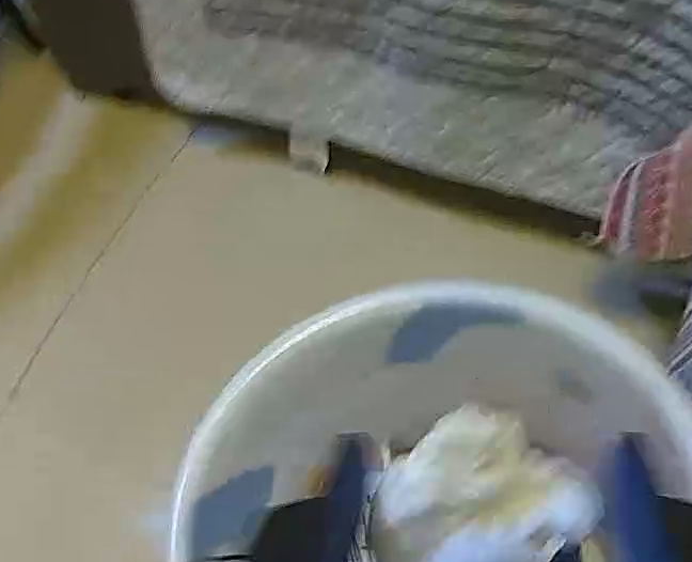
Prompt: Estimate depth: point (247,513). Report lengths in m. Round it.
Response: 0.25 m

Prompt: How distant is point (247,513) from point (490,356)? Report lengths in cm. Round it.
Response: 12 cm

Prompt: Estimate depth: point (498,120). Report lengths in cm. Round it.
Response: 51 cm

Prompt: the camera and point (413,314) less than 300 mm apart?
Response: yes

